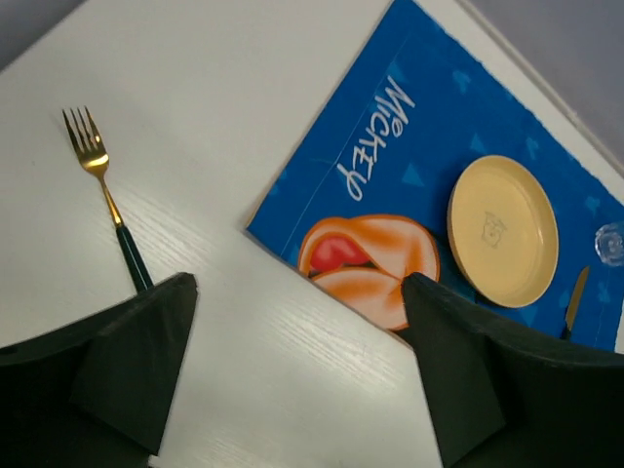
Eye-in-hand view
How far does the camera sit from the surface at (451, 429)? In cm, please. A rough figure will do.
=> 10cm
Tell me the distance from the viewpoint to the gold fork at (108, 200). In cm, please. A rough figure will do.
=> 34cm
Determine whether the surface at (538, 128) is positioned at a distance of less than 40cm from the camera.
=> no
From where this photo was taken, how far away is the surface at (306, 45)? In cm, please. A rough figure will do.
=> 45cm
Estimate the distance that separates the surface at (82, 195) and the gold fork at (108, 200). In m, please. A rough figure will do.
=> 0.02m
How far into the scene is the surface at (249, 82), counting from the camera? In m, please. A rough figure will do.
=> 0.41m
